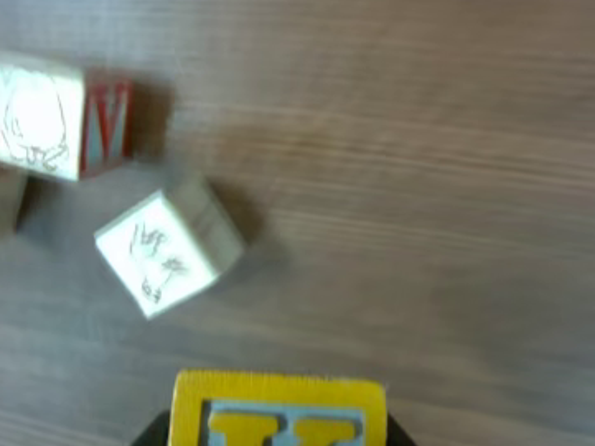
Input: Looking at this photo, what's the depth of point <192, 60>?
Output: 17.0 centimetres
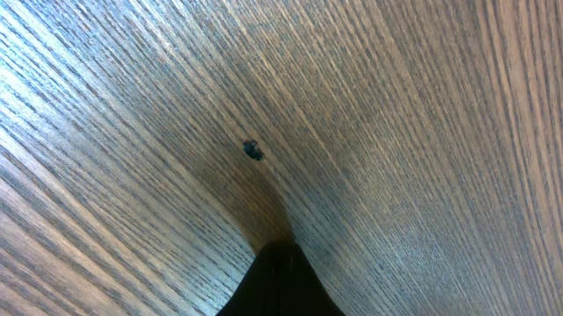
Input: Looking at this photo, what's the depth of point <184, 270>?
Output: 9.3 centimetres
